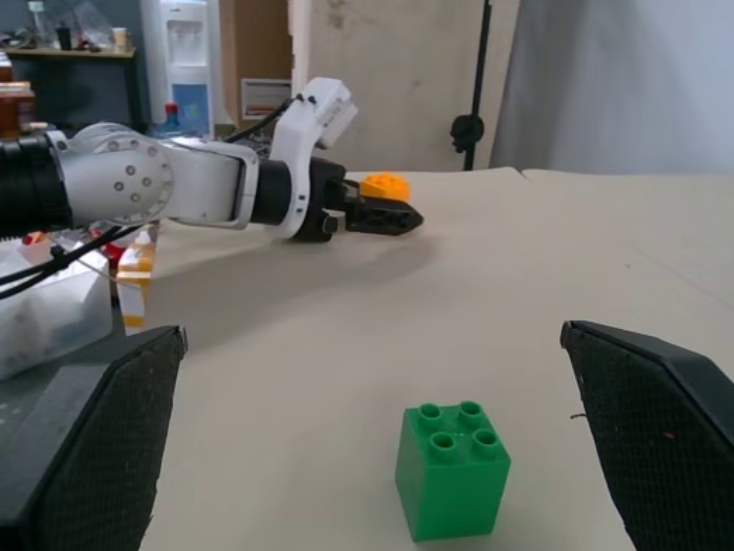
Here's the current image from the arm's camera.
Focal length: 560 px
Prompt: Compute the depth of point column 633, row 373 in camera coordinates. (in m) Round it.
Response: Approx. 0.08 m

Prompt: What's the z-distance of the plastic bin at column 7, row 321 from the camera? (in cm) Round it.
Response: Approx. 117 cm

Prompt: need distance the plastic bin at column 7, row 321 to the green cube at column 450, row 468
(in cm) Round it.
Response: Approx. 127 cm

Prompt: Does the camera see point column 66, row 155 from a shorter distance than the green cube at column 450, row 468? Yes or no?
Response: No

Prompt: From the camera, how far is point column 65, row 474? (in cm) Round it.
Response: Approx. 6 cm

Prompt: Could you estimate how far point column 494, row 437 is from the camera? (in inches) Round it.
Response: Approx. 8 in

